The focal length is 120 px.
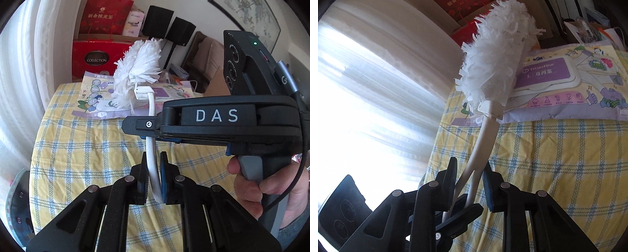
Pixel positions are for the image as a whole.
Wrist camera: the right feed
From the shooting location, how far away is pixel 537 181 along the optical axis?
110 mm

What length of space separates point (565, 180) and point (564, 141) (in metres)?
0.042

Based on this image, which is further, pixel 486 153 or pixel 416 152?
pixel 416 152

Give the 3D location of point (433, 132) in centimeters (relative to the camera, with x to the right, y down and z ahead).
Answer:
(-14.9, 2.3, 45.2)

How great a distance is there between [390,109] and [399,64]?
15.2cm

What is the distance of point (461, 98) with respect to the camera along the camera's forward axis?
26.3cm

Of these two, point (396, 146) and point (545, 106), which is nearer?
point (545, 106)

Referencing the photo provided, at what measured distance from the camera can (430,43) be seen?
30.4 centimetres

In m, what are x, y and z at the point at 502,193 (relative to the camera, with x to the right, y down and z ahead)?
(0.020, 0.046, 0.074)

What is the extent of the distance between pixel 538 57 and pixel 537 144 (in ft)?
0.400

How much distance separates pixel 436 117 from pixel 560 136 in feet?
1.200

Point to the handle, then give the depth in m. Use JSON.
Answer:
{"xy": [486, 140], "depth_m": 0.109}

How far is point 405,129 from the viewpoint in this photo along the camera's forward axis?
0.374m

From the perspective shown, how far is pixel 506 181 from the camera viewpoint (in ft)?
0.432

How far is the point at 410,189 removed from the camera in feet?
1.450

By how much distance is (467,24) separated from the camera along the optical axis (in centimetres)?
35.1

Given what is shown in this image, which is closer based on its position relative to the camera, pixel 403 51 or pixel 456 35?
pixel 403 51

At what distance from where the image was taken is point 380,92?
0.258 metres
